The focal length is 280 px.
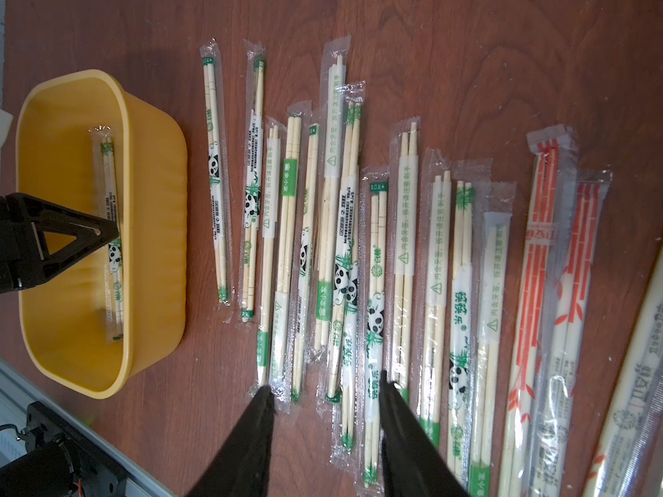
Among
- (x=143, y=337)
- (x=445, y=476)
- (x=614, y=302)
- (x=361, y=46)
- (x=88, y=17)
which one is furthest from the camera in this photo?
(x=88, y=17)

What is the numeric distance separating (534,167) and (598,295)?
7.3 centimetres

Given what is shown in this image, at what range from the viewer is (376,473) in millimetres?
199

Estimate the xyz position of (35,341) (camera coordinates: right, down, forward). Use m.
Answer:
(-0.282, 0.083, 0.266)

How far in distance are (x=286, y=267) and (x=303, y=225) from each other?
3.3 centimetres

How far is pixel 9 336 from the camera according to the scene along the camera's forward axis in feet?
1.380

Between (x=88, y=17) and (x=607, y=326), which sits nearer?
(x=607, y=326)

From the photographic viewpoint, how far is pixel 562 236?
0.152 metres

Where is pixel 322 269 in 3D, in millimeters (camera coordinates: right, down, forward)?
(-7, 15, 209)

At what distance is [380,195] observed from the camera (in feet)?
0.626

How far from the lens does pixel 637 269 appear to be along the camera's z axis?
0.143 meters

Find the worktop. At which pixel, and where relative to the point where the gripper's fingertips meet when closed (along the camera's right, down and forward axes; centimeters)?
(504,64), offset (10.0, -15.0, 6.6)

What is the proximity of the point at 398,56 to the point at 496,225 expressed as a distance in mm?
120

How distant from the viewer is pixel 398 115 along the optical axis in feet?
0.608

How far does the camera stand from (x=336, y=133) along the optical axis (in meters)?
0.199

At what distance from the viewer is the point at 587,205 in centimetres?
14.8

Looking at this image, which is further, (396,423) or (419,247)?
(419,247)

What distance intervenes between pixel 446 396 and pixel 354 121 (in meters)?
0.181
